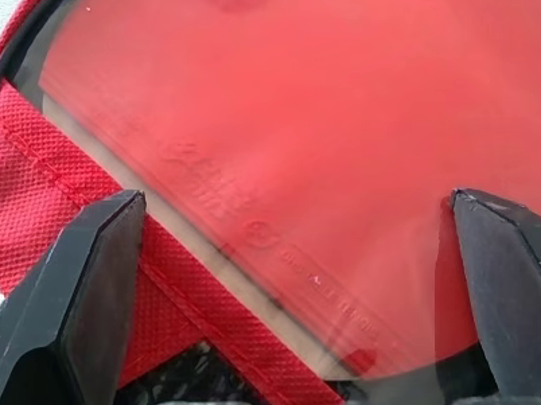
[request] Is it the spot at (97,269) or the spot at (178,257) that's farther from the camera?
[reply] spot at (178,257)
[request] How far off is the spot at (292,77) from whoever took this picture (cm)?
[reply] 13.7
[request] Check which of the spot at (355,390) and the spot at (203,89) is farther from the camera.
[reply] spot at (203,89)
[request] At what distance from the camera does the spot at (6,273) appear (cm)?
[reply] 11.7
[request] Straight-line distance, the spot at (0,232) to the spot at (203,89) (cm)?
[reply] 6.0
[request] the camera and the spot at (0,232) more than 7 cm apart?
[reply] Yes
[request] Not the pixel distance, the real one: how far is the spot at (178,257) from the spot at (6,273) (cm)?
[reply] 3.9
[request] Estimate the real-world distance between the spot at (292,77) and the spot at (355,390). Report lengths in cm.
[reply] 7.7
